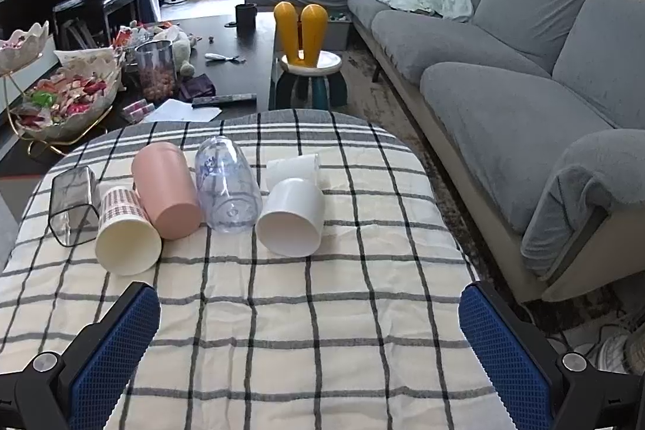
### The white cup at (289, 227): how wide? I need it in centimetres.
About 5.9 cm

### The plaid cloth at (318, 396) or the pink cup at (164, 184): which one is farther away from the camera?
The pink cup

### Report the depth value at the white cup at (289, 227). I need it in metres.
About 0.354 m

